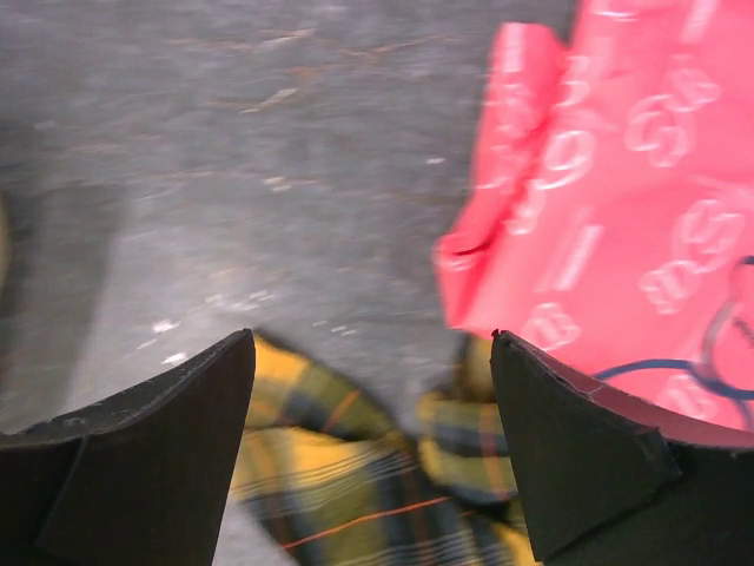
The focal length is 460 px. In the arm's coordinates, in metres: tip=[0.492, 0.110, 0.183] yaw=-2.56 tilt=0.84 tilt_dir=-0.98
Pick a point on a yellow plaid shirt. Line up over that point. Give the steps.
Yellow plaid shirt: pixel (352, 472)
Where the gripper would land: (375, 296)
Offset right in the picture: about -0.015 m
Offset up in the picture: about -0.112 m
Picture right, in the arm's axes = (cos(yaw), sin(yaw)) = (cos(-2.56), sin(-2.56)) = (-0.836, -0.549)
Picture up, in the arm's axes = (-sin(yaw), cos(yaw)) = (0.549, -0.836)
Move = offset right * picture right + offset up * picture up = -0.015 * (-0.836, -0.549) + (-0.112) * (0.549, -0.836) = (-0.049, 0.102) m
Goal = tip + move = (0.492, 0.110) + (-0.049, 0.102) = (0.443, 0.212) m
Length of the move = sqrt((-0.049)^2 + 0.102^2) = 0.113 m
Lined up before moving (within 0.02 m)? 0.113 >= 0.02, so no
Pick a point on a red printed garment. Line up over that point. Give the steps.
Red printed garment: pixel (612, 211)
Where the gripper would land: (375, 296)
Offset right in the picture: about 0.136 m
Offset up in the picture: about 0.053 m
Picture right, in the arm's axes = (cos(yaw), sin(yaw)) = (cos(-2.56), sin(-2.56)) = (-0.836, -0.549)
Picture up, in the arm's axes = (-sin(yaw), cos(yaw)) = (0.549, -0.836)
Move = offset right * picture right + offset up * picture up = 0.136 * (-0.836, -0.549) + 0.053 * (0.549, -0.836) = (-0.085, -0.119) m
Goal = tip + move = (0.492, 0.110) + (-0.085, -0.119) = (0.407, -0.009) m
Length of the move = sqrt((-0.085)^2 + (-0.119)^2) = 0.146 m
Lined up before moving (within 0.02 m)? 0.146 >= 0.02, so no
